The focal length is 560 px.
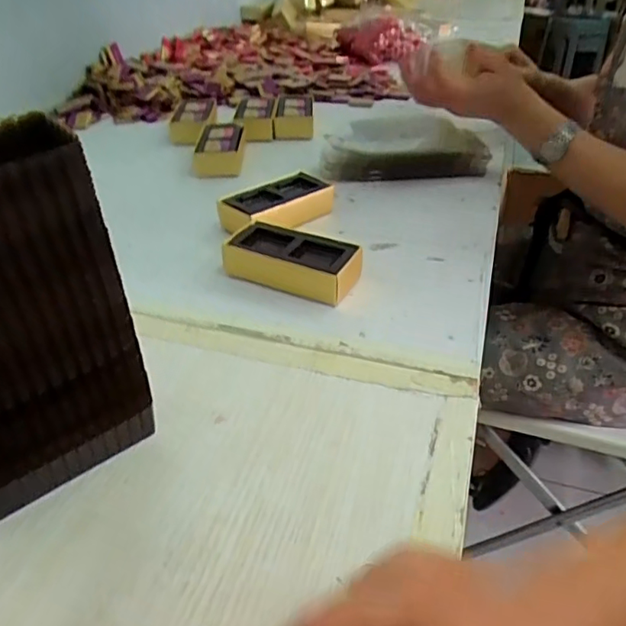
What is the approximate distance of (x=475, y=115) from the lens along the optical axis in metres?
0.654

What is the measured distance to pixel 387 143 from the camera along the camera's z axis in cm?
67.2

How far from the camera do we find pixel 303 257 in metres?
0.495

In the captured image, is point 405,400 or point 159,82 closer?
point 405,400

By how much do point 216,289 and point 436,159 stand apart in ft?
1.125

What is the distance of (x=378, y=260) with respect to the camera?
543mm

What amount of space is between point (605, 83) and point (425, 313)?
553 millimetres

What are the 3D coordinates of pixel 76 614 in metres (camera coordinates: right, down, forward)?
(-0.114, 0.146, 0.272)

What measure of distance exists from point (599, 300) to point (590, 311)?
19 mm

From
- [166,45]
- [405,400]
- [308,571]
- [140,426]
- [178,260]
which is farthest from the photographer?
[166,45]

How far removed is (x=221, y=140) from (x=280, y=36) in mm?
769

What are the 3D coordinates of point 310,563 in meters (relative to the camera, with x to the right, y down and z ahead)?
(-0.001, 0.131, 0.295)

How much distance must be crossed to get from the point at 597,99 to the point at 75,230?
79.5 cm

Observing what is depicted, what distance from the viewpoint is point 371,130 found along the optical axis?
71.7 cm

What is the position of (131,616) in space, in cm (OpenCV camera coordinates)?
(-8.8, 14.7, 27.3)

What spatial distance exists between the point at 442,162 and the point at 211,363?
41.8cm

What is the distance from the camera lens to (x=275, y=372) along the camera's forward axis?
16.35 inches

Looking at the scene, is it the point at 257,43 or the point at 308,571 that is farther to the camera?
the point at 257,43

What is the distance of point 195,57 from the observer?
45.89 inches

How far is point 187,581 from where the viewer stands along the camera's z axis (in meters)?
0.289

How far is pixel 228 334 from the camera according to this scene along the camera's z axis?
1.484 feet

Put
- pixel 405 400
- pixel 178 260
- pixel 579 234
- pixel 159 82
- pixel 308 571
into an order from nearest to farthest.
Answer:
pixel 308 571 < pixel 405 400 < pixel 178 260 < pixel 579 234 < pixel 159 82

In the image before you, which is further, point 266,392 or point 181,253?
point 181,253
